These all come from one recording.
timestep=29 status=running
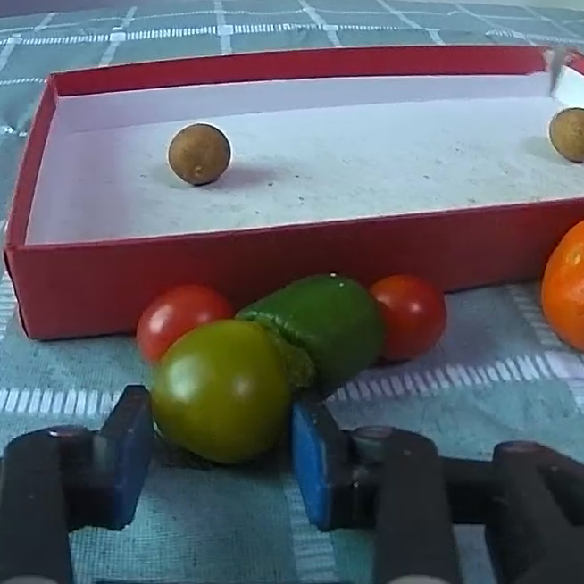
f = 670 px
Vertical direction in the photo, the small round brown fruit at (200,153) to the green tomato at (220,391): down.
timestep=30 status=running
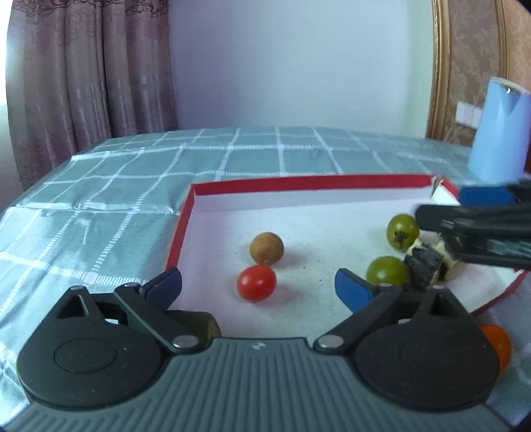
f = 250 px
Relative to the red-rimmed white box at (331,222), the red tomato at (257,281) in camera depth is closer.
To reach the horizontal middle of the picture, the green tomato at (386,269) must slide left.
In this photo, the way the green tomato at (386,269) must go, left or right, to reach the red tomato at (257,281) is left.
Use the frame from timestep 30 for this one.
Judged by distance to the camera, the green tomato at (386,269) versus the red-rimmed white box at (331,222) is closer.
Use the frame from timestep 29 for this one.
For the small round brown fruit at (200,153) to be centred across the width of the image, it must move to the right.
